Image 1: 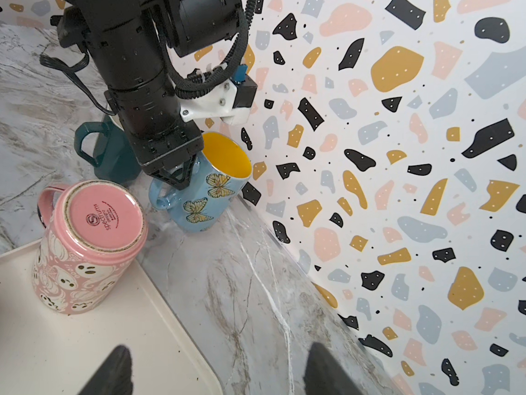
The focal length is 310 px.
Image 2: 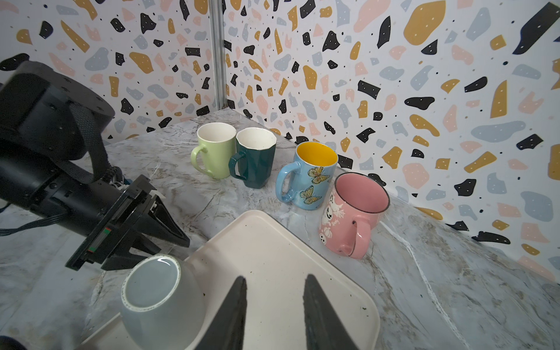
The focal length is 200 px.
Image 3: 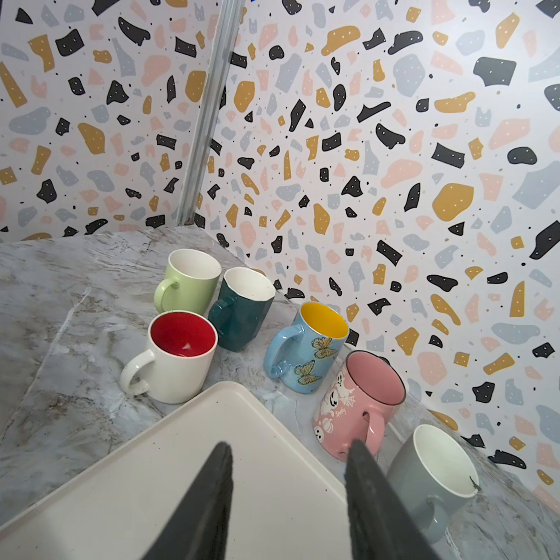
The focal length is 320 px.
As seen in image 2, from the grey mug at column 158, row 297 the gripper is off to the right.
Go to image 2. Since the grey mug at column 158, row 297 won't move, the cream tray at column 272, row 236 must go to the left in the image to meet it.
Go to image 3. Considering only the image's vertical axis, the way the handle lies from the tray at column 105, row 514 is up.
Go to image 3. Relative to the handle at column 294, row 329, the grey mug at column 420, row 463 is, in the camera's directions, 136 mm to the right, 122 mm down and 106 mm back.
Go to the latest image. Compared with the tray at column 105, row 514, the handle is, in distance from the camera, farther.
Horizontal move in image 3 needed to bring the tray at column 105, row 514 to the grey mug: right.
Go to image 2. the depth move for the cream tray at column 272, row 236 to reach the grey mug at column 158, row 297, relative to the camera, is closer
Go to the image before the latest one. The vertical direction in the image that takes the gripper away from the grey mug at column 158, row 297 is up.
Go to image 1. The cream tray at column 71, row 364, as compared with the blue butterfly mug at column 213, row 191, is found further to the left in the image.
